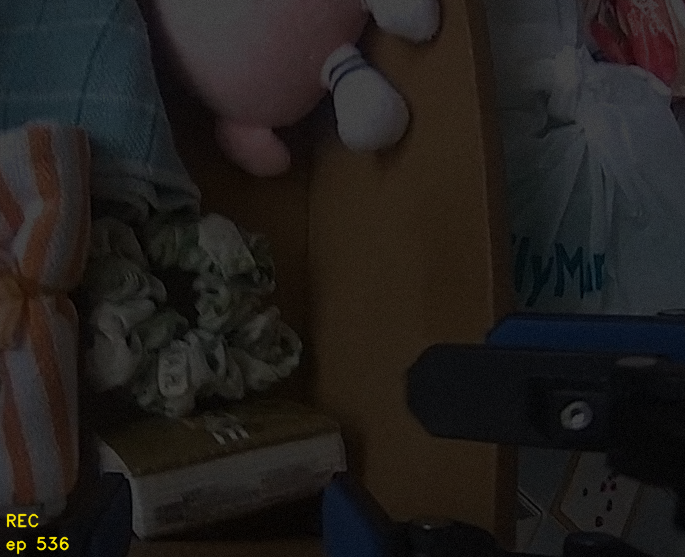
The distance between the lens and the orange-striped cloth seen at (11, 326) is 21.0 centimetres.
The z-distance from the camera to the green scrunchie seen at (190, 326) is 26.7 centimetres.
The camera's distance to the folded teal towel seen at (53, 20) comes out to 24.8 centimetres.
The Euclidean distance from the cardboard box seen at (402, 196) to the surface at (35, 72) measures 14.0 centimetres.
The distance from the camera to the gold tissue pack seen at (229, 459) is 22.4 centimetres.
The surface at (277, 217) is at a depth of 31.5 centimetres.
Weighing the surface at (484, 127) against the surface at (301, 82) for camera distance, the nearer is the surface at (484, 127).
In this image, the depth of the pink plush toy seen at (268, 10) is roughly 26.3 centimetres.
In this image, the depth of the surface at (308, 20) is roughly 26.9 centimetres.
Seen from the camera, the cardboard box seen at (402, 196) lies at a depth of 26.5 centimetres.
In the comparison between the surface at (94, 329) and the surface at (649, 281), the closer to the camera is the surface at (94, 329).
